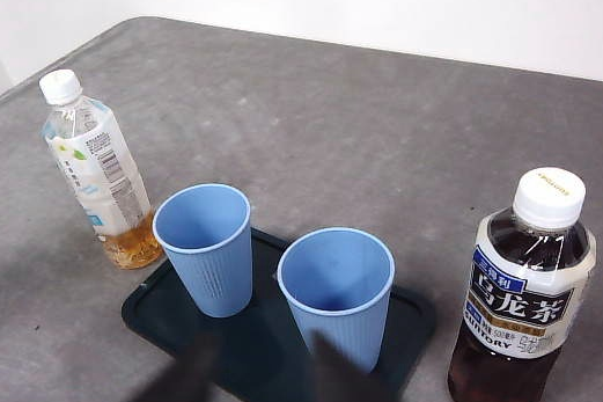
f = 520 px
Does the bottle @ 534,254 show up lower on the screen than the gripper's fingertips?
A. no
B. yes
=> A
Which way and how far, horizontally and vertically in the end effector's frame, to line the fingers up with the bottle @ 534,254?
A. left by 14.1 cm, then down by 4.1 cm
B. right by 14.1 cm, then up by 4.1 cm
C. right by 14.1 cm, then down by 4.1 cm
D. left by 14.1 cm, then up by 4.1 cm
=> C
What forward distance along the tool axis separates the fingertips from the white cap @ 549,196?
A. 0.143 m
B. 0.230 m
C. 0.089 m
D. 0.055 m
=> A
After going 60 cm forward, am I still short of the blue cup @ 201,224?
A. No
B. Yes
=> A
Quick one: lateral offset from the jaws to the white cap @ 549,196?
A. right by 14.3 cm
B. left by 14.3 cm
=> A
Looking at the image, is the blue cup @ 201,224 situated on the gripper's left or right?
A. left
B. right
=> A
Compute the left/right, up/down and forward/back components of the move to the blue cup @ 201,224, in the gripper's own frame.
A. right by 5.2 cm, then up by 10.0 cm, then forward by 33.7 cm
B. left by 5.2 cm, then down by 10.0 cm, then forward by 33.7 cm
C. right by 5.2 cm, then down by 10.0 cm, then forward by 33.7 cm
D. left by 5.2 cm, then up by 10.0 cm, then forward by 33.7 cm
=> B
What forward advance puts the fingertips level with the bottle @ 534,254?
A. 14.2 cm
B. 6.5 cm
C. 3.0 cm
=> A
